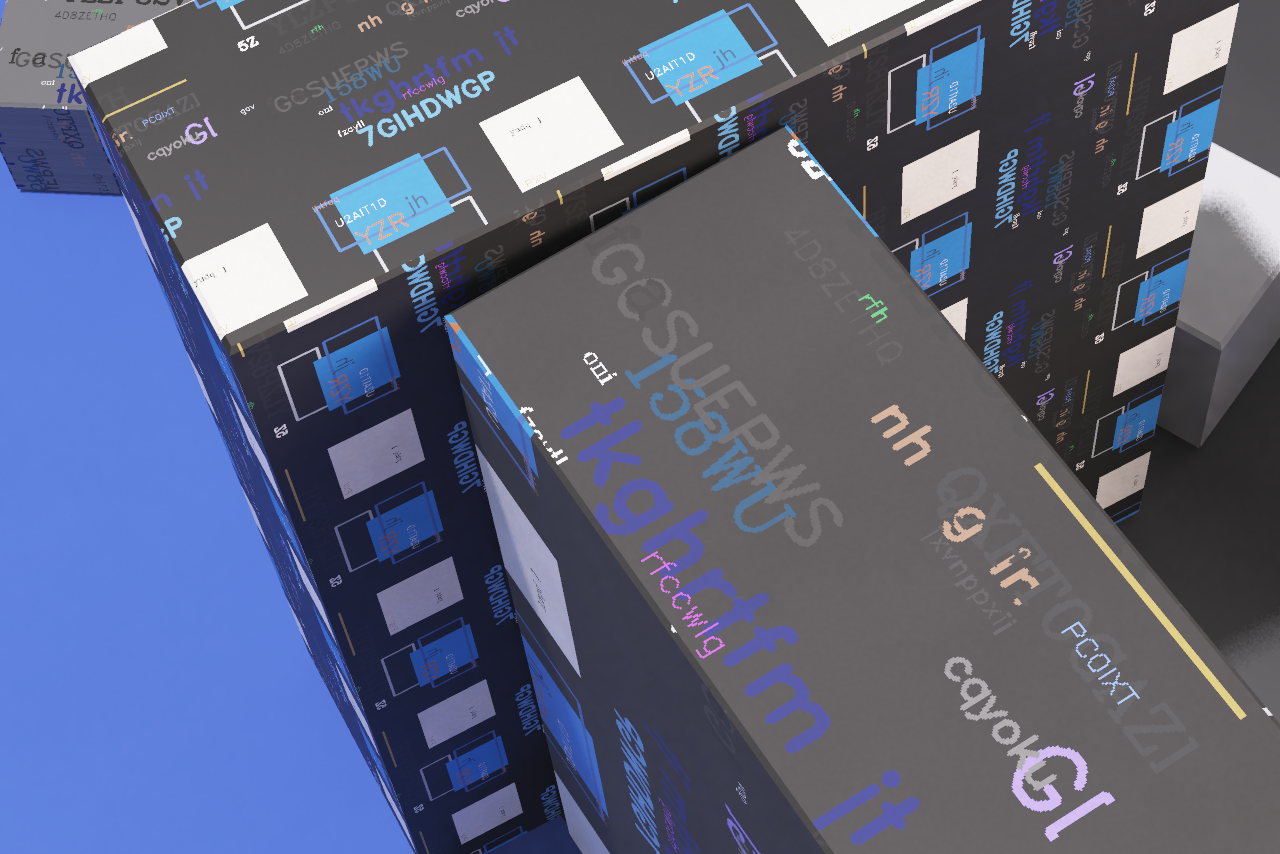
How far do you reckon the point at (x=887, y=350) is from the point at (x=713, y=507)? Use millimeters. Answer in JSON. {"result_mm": 34}
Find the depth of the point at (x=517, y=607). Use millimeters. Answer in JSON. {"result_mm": 480}
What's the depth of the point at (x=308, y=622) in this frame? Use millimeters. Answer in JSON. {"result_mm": 538}
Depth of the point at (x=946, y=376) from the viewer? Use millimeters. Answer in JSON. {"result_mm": 388}
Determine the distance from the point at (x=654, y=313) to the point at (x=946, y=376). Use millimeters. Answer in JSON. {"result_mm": 42}
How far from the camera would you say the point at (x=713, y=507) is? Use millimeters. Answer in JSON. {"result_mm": 380}
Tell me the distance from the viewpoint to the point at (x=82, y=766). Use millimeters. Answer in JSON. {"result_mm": 594}
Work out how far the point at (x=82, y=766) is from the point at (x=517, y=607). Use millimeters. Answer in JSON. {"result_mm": 156}
